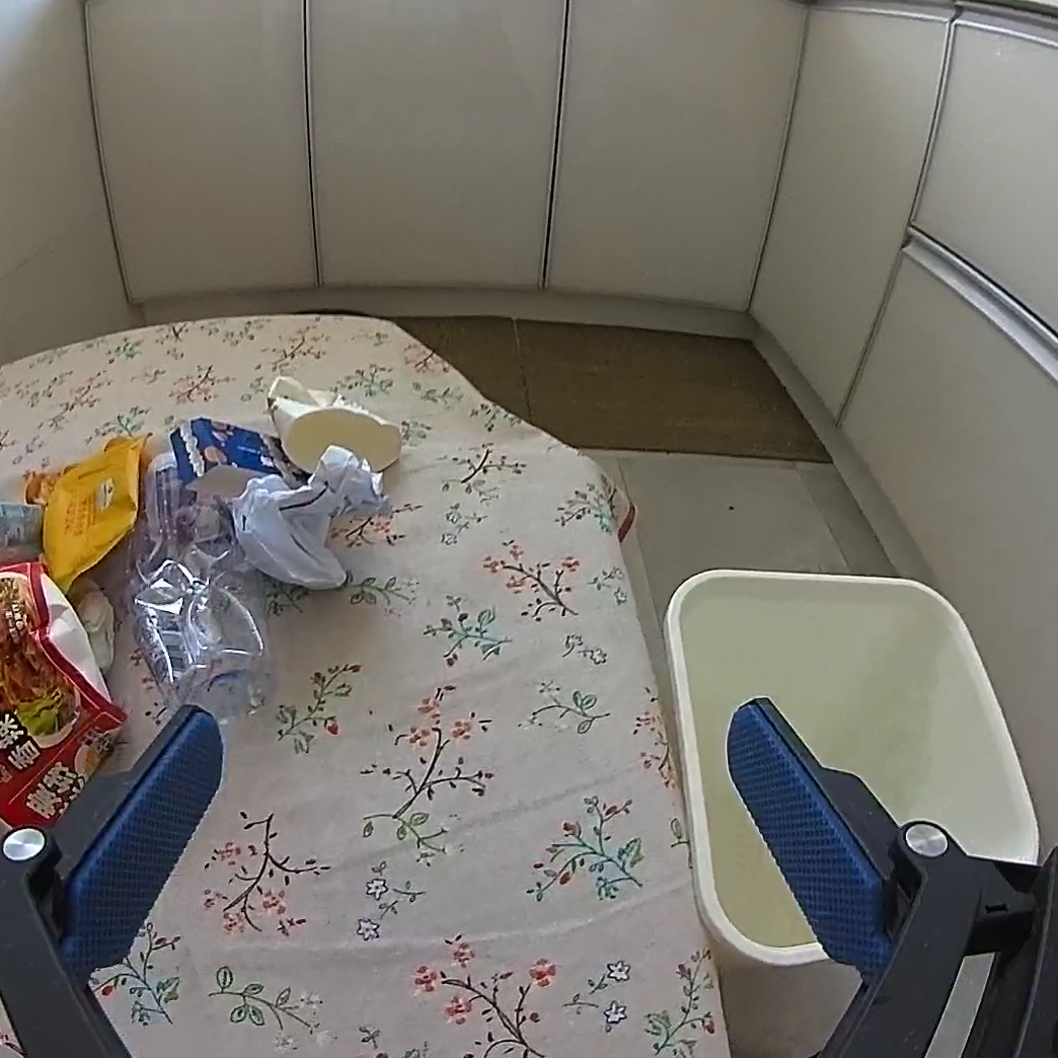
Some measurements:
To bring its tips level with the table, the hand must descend 143 mm.
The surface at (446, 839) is 0 mm above the table.
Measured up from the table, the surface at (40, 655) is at 64 mm.
